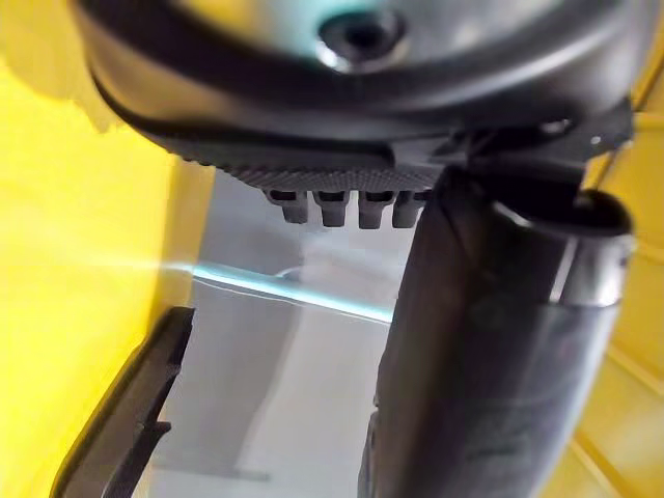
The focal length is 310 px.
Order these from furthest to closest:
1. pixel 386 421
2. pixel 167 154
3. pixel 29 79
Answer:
pixel 167 154
pixel 29 79
pixel 386 421

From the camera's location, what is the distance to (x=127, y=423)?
0.310 meters

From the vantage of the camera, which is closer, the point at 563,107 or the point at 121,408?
the point at 563,107

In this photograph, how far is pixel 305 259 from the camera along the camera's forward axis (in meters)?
0.664

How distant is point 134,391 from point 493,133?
0.414m

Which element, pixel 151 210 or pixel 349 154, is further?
pixel 151 210

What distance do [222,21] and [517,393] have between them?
0.232ft

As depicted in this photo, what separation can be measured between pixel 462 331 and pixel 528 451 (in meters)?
0.023

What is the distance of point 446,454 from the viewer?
0.059m

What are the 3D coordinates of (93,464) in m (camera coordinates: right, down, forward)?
(-0.221, 0.174, 0.273)

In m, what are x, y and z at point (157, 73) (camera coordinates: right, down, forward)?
(-0.028, -0.029, 0.047)

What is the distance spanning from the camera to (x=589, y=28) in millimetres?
41

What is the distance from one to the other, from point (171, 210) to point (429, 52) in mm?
384

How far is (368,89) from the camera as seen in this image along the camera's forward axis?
0.154 ft

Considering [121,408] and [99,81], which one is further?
[121,408]

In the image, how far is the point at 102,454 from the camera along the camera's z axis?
0.281 meters

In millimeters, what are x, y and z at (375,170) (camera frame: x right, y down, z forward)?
(6, -20, 64)

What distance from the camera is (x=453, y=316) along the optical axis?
0.054 metres

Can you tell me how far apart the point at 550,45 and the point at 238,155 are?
0.053 meters

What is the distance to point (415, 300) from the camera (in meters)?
0.063

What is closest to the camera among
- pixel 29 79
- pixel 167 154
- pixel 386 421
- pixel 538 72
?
pixel 538 72

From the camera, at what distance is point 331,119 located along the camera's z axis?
0.165 feet
